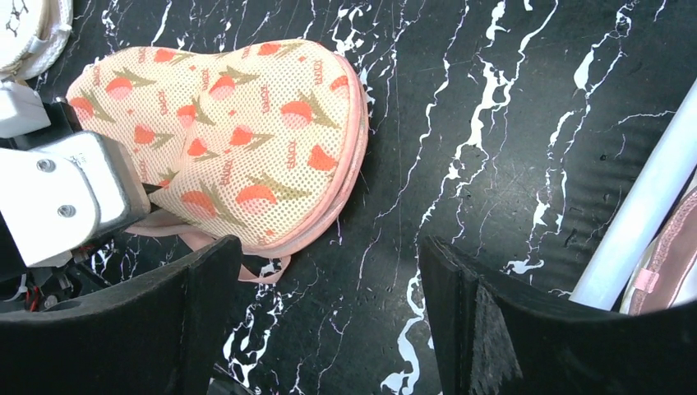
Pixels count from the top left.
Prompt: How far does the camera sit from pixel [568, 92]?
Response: 24.1 cm

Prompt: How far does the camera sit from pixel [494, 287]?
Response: 8.9 cm

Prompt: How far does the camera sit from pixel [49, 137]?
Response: 15.0 cm

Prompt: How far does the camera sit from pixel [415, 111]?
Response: 27.9 cm

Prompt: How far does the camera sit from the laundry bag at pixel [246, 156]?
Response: 26.7 cm

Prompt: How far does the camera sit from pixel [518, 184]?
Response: 24.9 cm

